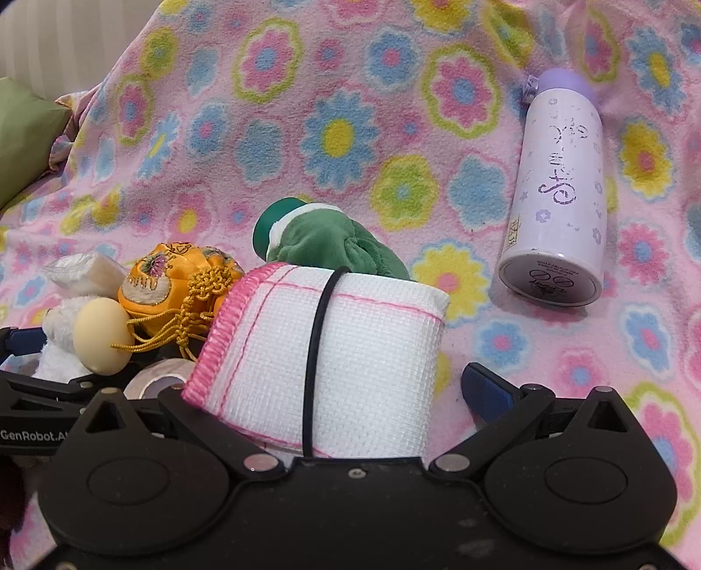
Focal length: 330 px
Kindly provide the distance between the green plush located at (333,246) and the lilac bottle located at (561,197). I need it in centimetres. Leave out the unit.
12.1
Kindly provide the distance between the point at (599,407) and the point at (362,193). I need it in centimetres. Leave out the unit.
21.0
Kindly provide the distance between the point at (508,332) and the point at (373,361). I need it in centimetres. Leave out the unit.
10.7
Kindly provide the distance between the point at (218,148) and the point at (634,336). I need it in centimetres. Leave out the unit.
33.5
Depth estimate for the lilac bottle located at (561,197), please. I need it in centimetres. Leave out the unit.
14.4
